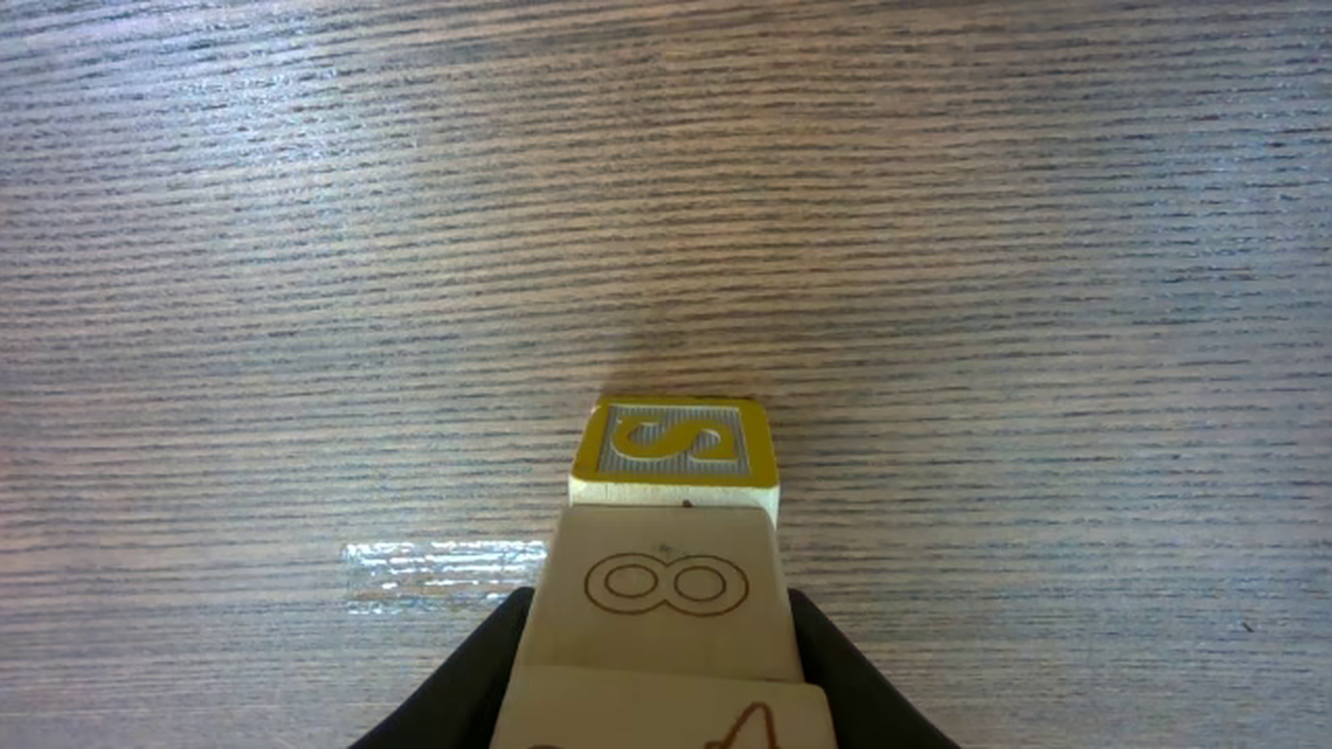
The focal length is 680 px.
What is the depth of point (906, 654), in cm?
14.3
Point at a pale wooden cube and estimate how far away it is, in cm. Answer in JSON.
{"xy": [662, 602], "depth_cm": 7.7}
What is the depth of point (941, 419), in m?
0.122
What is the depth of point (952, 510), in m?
0.129
